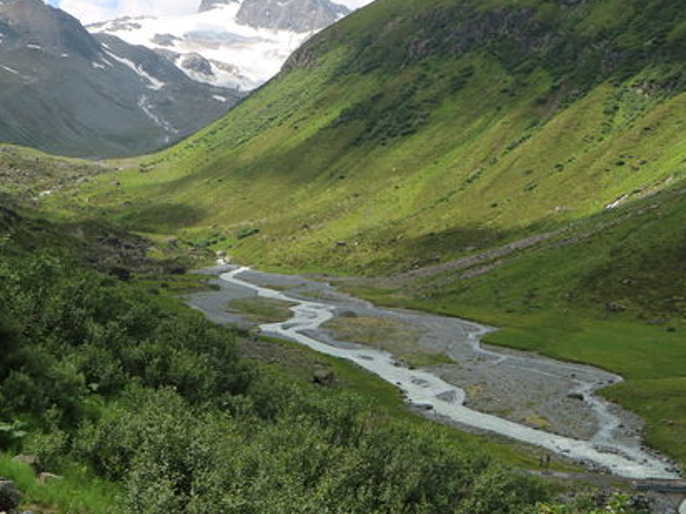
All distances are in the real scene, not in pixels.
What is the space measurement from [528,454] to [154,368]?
1699 inches

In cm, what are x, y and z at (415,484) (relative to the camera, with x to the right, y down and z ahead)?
(322, 987, 2677)

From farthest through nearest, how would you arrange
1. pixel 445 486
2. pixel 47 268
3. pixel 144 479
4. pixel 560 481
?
pixel 560 481
pixel 47 268
pixel 445 486
pixel 144 479

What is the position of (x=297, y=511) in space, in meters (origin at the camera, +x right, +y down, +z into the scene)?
(-1.21, 7.05, 17.47)

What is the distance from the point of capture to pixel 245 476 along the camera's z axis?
64.5 feet

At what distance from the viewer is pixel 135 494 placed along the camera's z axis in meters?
15.4

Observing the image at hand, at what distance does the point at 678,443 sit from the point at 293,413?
166 ft

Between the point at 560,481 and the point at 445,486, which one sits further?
the point at 560,481

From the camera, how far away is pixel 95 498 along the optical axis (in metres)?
17.4

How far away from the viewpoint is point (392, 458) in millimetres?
29033

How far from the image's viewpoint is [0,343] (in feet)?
80.5

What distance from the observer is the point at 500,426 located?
7320 centimetres

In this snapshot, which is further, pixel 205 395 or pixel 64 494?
pixel 205 395

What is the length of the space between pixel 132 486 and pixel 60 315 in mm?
19806

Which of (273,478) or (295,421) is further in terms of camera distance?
(295,421)

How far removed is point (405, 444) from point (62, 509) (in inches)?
705

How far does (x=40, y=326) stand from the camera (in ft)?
104

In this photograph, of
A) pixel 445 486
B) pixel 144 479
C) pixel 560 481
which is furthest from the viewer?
pixel 560 481

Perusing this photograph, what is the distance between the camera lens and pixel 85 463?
20.3 meters

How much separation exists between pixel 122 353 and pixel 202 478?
59.3 feet

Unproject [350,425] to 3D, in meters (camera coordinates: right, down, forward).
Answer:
(0.50, 9.04, 33.45)

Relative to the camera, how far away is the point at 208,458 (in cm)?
1912

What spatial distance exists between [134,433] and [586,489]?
4181cm
